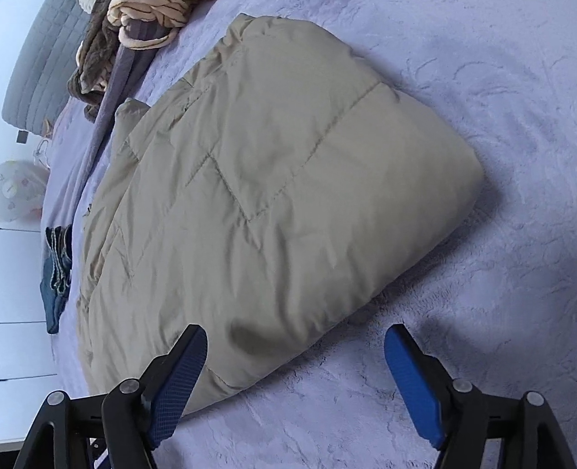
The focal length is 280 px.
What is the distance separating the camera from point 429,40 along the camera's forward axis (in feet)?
0.438

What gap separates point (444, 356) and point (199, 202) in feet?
0.512

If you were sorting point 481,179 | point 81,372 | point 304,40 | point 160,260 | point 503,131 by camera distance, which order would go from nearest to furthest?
1. point 481,179
2. point 503,131
3. point 304,40
4. point 160,260
5. point 81,372

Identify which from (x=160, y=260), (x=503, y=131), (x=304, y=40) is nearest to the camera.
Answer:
(x=503, y=131)

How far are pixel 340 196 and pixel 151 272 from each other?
14.3 cm

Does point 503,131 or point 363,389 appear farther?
point 363,389

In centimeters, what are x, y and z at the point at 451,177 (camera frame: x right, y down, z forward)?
(5.8, -2.2, 8.8)

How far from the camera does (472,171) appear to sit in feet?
0.281

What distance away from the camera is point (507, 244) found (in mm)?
103

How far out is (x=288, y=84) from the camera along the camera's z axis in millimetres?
132

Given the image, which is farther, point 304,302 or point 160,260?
point 160,260

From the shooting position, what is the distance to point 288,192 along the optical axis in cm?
12.5

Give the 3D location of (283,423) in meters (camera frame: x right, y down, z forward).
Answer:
(-0.004, 0.132, 0.165)

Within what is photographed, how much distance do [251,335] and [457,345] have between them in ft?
0.341

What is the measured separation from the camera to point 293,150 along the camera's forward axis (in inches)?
4.95

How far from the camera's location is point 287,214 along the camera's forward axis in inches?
4.86

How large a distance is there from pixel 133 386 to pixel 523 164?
0.186m

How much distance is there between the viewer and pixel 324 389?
15.2cm

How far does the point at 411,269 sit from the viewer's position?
0.135m

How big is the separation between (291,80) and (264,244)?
0.278ft

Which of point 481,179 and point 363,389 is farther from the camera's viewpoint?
point 363,389

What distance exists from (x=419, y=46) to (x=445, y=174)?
116mm

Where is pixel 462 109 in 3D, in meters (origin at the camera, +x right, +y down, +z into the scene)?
(0.093, -0.070, 0.121)
